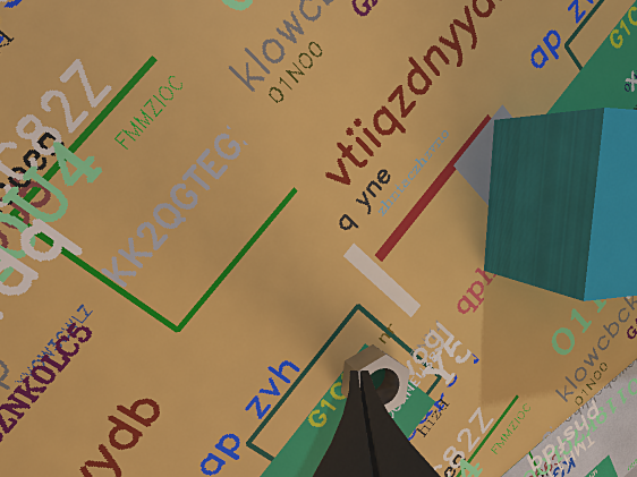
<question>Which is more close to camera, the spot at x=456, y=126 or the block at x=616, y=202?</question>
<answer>the block at x=616, y=202</answer>
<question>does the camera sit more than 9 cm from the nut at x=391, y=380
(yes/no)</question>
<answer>yes</answer>
